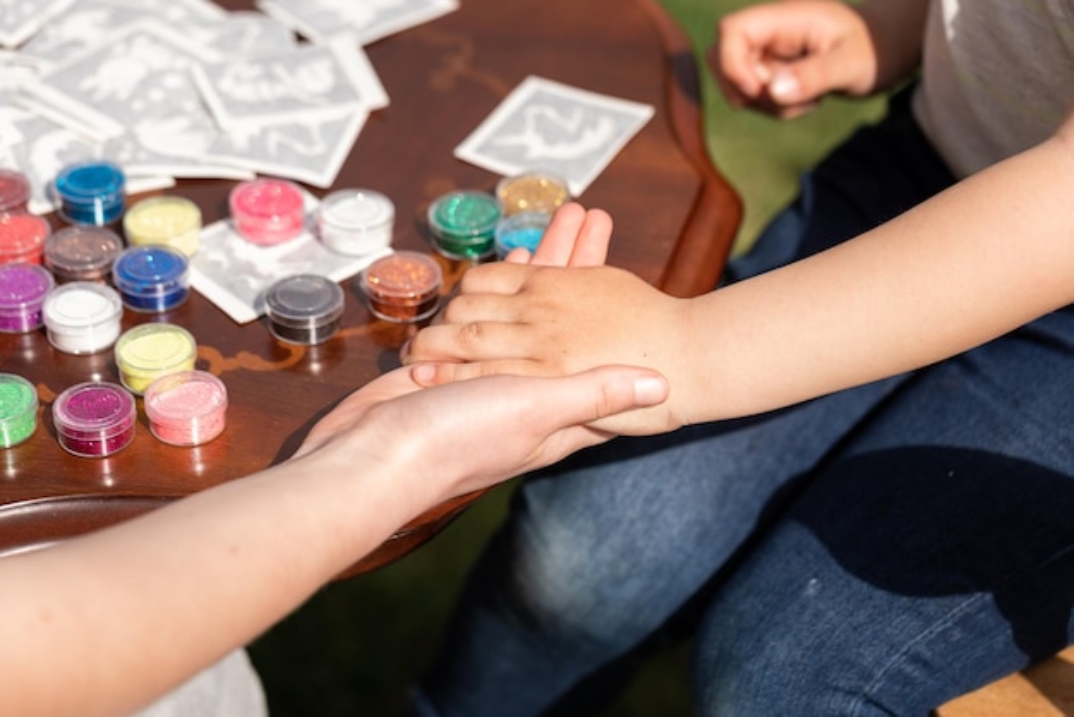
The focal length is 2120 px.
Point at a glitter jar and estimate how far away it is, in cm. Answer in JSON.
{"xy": [187, 407], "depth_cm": 72.5}
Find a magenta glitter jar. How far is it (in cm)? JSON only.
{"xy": [95, 419], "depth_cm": 71.6}
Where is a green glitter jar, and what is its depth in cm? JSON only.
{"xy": [464, 223], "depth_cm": 81.1}
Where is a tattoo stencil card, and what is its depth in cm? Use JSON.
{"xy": [555, 132], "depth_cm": 88.3}
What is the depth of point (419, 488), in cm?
70.8
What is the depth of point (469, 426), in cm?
71.4
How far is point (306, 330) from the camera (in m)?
0.763
